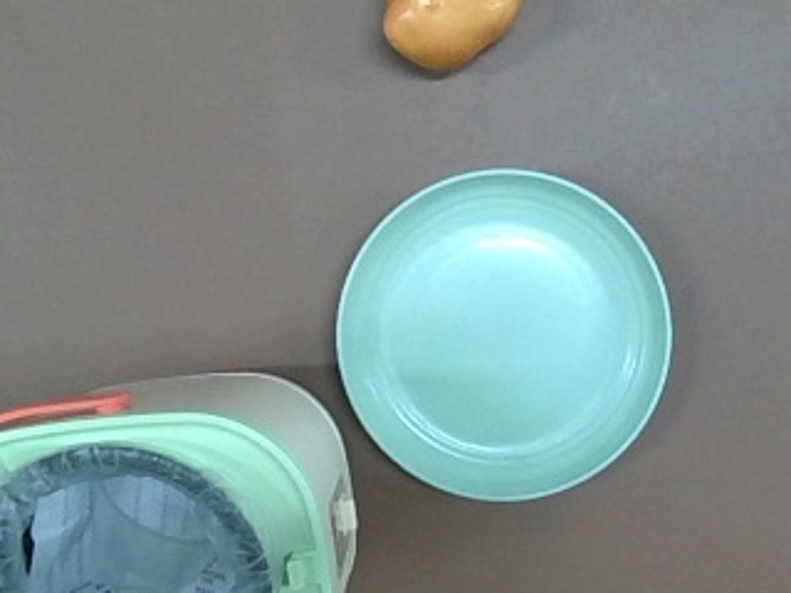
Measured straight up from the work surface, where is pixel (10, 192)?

roughly 0.000m

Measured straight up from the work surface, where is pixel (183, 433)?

roughly 0.173m

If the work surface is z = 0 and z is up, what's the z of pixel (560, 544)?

roughly 0.000m

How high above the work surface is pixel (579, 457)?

roughly 0.018m

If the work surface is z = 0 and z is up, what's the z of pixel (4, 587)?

roughly 0.178m

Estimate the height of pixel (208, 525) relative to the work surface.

roughly 0.174m

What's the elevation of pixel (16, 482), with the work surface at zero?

roughly 0.176m

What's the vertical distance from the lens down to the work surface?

roughly 0.592m

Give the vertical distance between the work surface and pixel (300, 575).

roughly 0.170m

